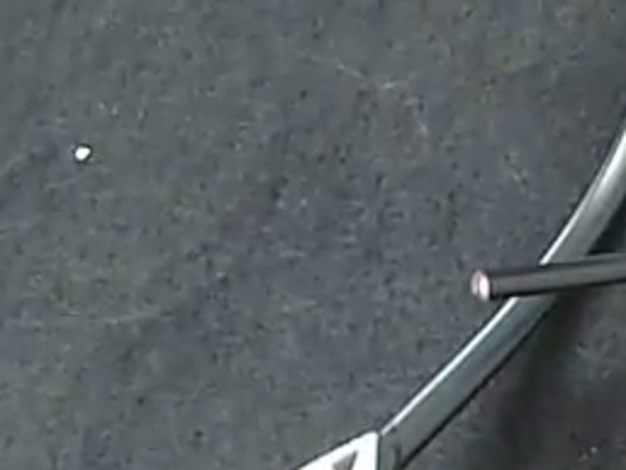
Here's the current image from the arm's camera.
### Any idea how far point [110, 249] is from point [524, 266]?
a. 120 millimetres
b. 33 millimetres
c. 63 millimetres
c.

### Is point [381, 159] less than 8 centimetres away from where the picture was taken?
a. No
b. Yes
a.

